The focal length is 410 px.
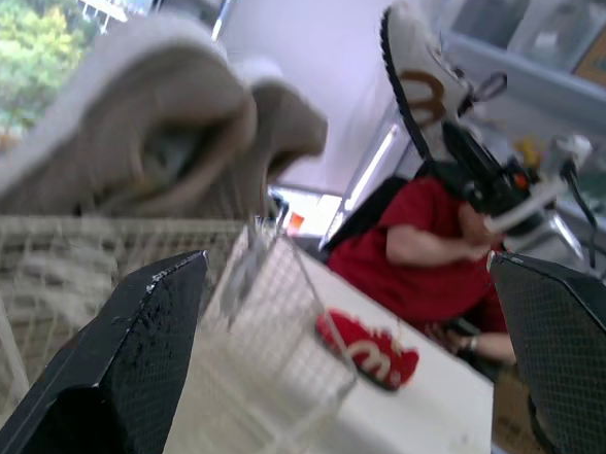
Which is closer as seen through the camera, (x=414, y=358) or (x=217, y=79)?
(x=217, y=79)

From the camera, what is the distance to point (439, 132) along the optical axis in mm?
351

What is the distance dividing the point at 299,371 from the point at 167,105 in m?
0.371

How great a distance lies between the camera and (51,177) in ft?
0.670

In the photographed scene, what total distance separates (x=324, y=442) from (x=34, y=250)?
1.070 feet

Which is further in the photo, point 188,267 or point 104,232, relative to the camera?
point 104,232

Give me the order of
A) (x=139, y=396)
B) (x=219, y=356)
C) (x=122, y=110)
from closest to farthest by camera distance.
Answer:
(x=139, y=396)
(x=122, y=110)
(x=219, y=356)

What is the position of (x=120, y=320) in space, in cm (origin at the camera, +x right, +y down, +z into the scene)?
(-2.9, 1.5, 6.5)

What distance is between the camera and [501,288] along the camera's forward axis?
0.313ft

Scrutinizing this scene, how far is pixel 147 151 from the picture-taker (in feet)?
0.707

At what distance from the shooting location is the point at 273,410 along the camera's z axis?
0.406 m

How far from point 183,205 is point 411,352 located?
0.419 m

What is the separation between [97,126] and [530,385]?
209 millimetres

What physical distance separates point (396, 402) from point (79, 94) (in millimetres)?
502

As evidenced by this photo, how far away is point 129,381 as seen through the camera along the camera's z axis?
0.062m

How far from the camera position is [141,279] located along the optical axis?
0.075 metres

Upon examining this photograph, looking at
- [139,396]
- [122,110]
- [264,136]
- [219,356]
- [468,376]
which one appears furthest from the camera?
[468,376]

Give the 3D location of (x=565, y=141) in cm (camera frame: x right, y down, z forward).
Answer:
(22.8, -7.4, 34.6)

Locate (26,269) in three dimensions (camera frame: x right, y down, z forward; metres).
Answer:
(-0.140, 0.021, 0.207)

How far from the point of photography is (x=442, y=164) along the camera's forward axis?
36.3cm

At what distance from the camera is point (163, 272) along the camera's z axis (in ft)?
0.258

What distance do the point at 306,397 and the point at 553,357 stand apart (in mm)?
411

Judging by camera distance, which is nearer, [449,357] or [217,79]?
[217,79]
